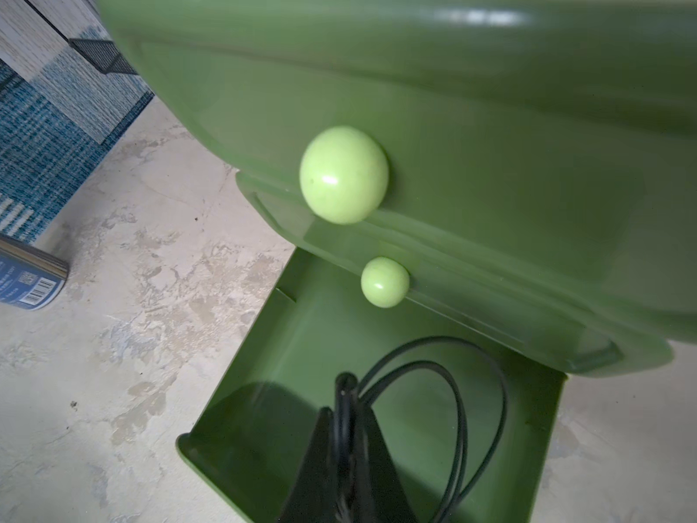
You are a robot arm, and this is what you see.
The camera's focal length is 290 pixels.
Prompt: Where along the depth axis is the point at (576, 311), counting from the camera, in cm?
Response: 9.4 centimeters or so.

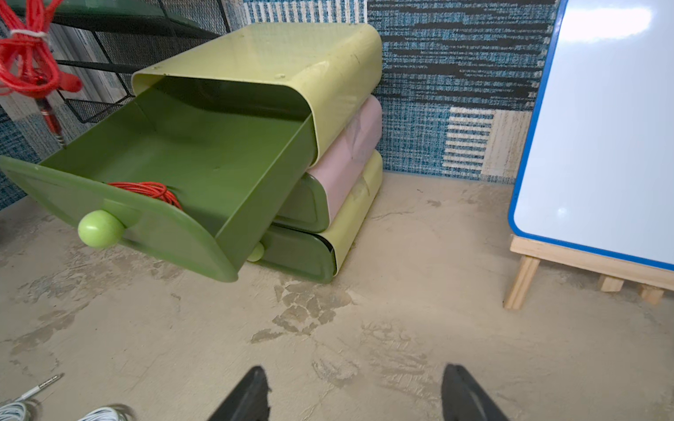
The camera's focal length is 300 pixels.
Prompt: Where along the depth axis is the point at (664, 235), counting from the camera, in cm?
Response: 23.7 centimeters or so.

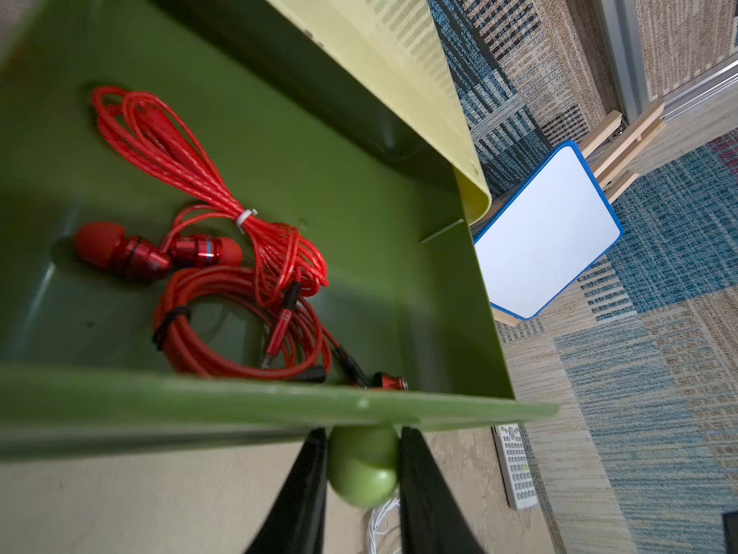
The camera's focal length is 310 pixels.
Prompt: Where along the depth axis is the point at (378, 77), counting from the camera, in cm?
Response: 10.6 centimeters or so.

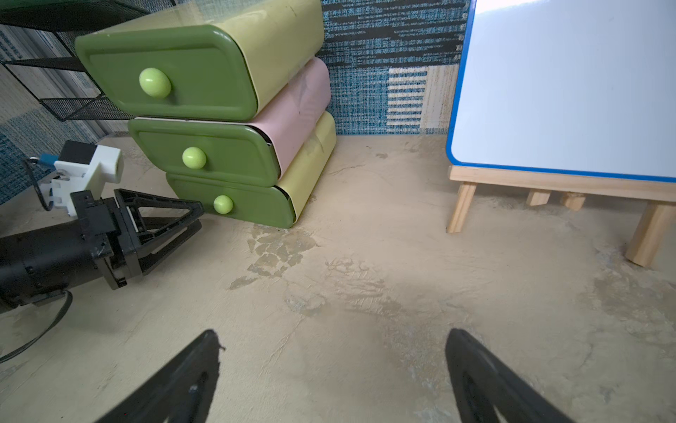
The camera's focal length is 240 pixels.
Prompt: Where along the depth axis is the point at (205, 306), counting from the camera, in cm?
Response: 28.0 centimeters or so.

